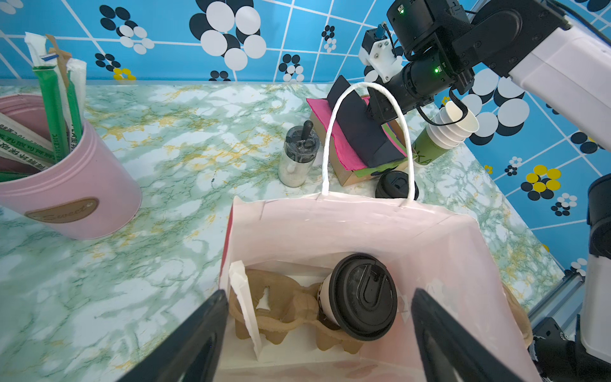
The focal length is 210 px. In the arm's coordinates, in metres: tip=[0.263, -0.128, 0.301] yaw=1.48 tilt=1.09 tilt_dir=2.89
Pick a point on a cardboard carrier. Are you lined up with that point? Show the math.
Cardboard carrier: at (281, 307)
Where the gripper would land if lowered straight down: (267, 320)
Error right in the image: about 0.025 m
Error up in the image: about 0.018 m
Image right, in the arm's axes = (cos(yaw), sin(yaw)) = (cos(1.48), sin(1.48)) = (0.091, 0.996)
Image up, in the arm's axes = (-sin(yaw), cos(yaw)) = (-0.996, 0.091)
Move = error right * image right + error up * image up = 0.025 * (0.091, 0.996) + 0.018 * (-0.996, 0.091) = (-0.016, 0.027) m
Goal = tip + move = (0.263, -0.128) + (-0.016, 0.027) = (0.247, -0.101) m
Distance to move = sqrt((-0.016)^2 + 0.027^2) = 0.031 m
Lined up (within 0.02 m)? 0.031 >= 0.02, so no
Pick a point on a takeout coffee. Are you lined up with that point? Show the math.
Takeout coffee: at (362, 298)
Where the gripper would land if lowered straight down: (267, 320)
Error right in the image: about 0.102 m
Error up in the image: about 0.020 m
Image right, in the arm's axes = (cos(yaw), sin(yaw)) = (cos(1.48), sin(1.48)) = (0.091, 0.996)
Image up, in the arm's axes = (-sin(yaw), cos(yaw)) = (-0.996, 0.091)
Move = error right * image right + error up * image up = 0.102 * (0.091, 0.996) + 0.020 * (-0.996, 0.091) = (-0.011, 0.103) m
Goal = tip + move = (0.263, -0.128) + (-0.011, 0.103) = (0.252, -0.025) m
Distance to move = sqrt((-0.011)^2 + 0.103^2) = 0.104 m
Lined up (within 0.02 m)? 0.104 >= 0.02, so no
